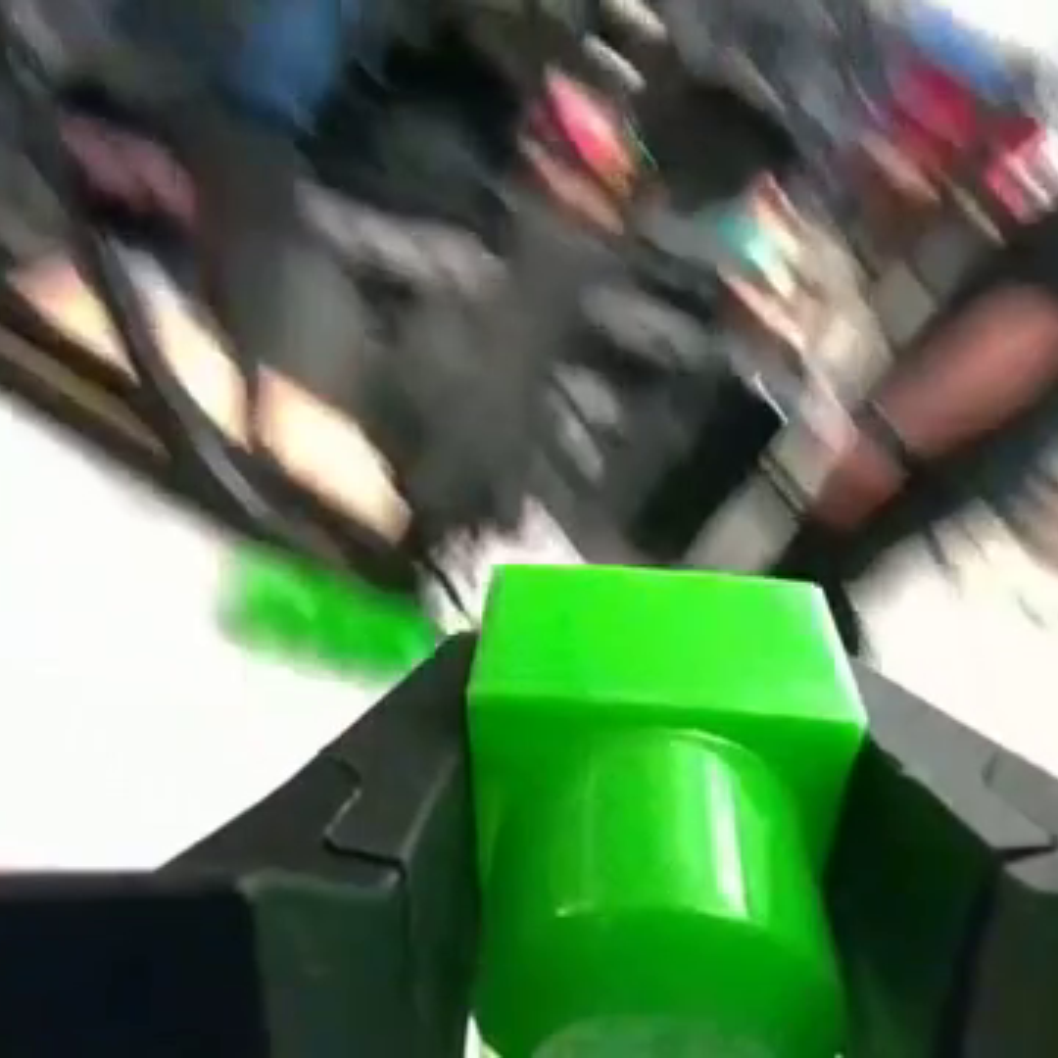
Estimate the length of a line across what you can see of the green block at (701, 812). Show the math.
Real size ≈ 3.0 cm
Edges: (477, 812), (839, 812)
Size in the image = 839 - 477 = 362 px
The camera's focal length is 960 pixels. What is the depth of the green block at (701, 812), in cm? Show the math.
Distance = focal length * real size / size in the image = 960 * 3.0 / 362 = 8.0 cm
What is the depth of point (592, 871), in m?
0.068
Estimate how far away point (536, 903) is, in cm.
6.9
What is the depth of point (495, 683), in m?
0.079
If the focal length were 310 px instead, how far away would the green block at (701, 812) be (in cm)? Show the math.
Distance = focal length * real size / size in the image = 310 * 3.0 / 362 = 2.6 cm
